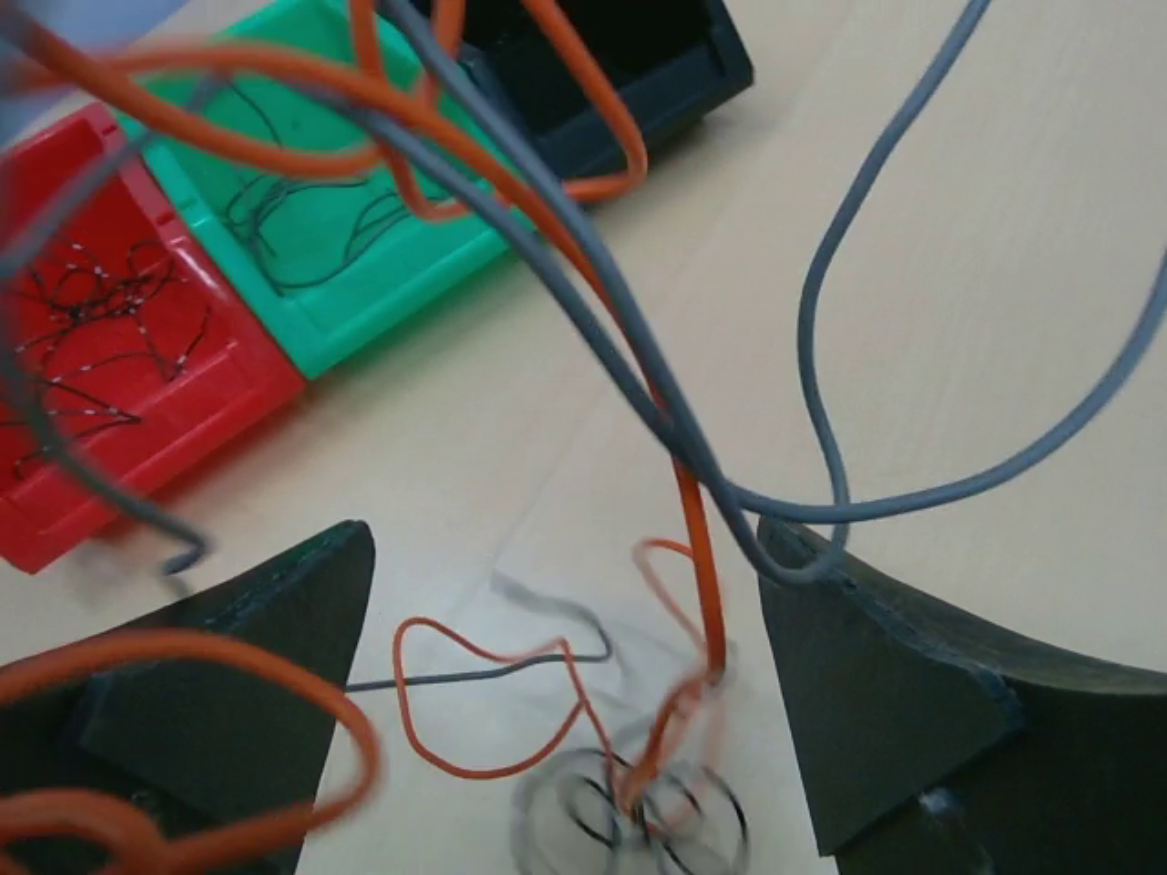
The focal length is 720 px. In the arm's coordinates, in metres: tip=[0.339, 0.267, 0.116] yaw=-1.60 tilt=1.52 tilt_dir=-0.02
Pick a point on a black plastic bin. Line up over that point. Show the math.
Black plastic bin: pixel (675, 55)
Where the gripper would land: (631, 685)
Gap right in the image: about 0.041 m
Gap up in the image: about 0.267 m
Image right, in the arm's axes = (cos(yaw), sin(yaw)) = (cos(-1.60), sin(-1.60)) = (-0.029, -1.000)
Image up, in the arm's axes = (-sin(yaw), cos(yaw)) = (1.000, -0.029)
Move = gap right * image right + gap up * image up = 0.041 * (-0.029, -1.000) + 0.267 * (1.000, -0.029) = (0.266, -0.049) m
Goal = tip + move = (0.339, 0.267) + (0.266, -0.049) = (0.605, 0.218) m
Length of the move = sqrt(0.266^2 + (-0.049)^2) = 0.270 m
Lined up before moving (within 0.02 m)? 0.270 >= 0.02, so no
